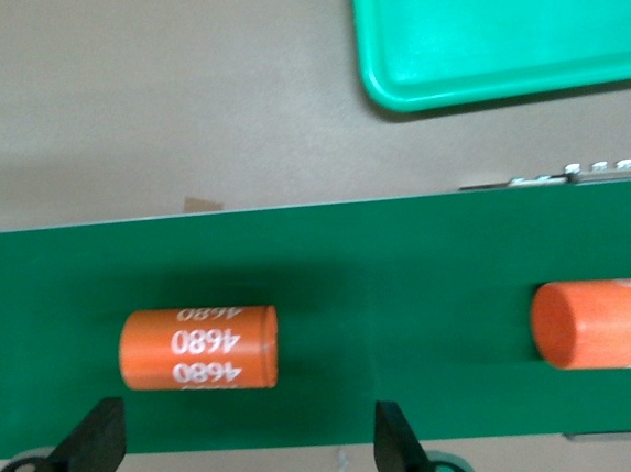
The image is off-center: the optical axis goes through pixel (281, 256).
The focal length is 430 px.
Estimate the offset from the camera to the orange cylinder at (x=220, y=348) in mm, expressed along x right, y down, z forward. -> -31, 46, 215
